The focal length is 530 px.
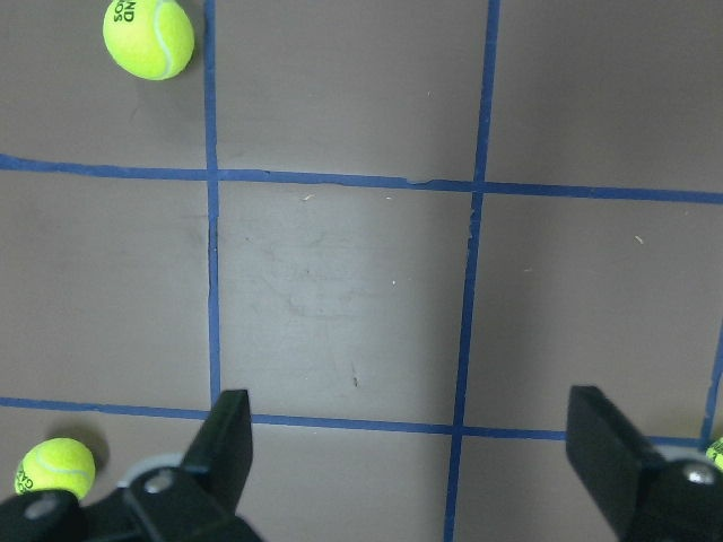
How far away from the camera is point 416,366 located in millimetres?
508

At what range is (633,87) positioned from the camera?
44.9 cm

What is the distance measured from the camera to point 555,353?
50.0 cm

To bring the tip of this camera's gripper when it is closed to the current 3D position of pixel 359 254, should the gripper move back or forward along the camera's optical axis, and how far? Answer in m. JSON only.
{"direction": "forward", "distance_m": 0.328}

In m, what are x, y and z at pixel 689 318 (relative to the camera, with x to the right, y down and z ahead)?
(0.295, 0.046, 0.489)

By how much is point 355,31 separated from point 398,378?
1.041 ft

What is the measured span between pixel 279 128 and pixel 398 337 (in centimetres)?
22.0

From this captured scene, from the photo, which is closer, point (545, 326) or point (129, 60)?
point (129, 60)

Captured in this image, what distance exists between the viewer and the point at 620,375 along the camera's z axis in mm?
502

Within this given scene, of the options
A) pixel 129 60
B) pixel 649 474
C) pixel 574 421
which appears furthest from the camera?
pixel 129 60

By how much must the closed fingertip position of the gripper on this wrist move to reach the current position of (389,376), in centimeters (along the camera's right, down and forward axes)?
(0.6, 6.5, 35.2)

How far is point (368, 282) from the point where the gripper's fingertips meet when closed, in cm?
33.5

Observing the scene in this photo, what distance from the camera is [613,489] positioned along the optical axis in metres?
0.116

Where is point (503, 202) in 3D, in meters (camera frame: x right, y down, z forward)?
(0.118, -0.059, 0.473)

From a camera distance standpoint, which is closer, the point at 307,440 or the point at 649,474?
the point at 649,474

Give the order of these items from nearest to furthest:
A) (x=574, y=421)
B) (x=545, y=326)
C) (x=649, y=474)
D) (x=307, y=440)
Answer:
1. (x=649, y=474)
2. (x=574, y=421)
3. (x=545, y=326)
4. (x=307, y=440)

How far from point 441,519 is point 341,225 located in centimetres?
31.9

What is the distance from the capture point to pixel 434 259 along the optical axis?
0.486 metres

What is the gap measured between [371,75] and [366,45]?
0.079ft

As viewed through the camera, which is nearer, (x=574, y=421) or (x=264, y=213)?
(x=574, y=421)

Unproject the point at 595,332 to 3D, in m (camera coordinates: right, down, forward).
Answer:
(0.210, 0.059, 0.494)

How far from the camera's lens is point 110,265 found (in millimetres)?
498

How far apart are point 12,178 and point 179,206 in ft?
0.509

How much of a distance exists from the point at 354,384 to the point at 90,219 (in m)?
0.291

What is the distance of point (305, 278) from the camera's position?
494mm

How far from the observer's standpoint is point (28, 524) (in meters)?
0.088

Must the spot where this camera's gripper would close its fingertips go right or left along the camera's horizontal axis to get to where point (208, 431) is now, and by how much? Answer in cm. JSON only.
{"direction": "left", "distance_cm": 4.8}
